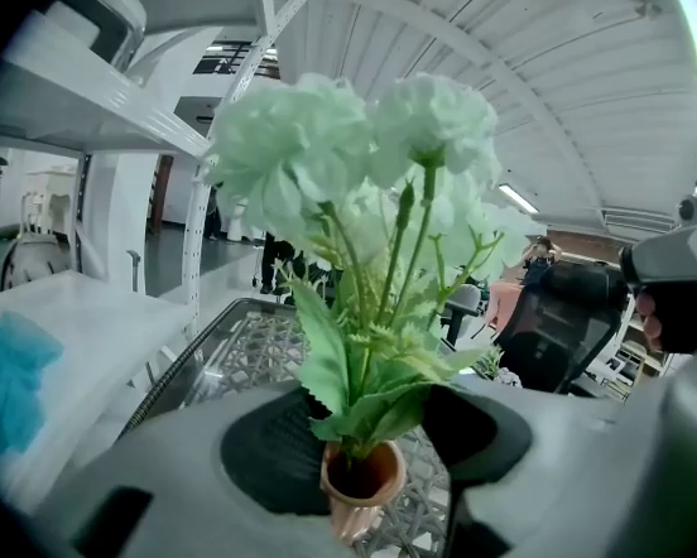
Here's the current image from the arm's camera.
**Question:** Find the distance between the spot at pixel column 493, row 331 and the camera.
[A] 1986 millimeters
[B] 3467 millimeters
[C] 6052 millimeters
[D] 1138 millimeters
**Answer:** A

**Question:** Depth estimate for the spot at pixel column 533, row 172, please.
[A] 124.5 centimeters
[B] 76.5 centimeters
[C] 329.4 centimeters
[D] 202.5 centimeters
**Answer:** D

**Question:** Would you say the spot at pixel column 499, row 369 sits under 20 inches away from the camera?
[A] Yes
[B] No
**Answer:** B

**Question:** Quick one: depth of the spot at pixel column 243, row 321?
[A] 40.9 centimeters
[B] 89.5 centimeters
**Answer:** A

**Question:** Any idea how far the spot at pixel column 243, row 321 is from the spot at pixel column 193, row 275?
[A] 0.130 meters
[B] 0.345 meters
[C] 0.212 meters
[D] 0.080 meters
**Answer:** C

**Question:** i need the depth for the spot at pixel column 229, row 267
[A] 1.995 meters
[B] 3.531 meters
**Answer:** A

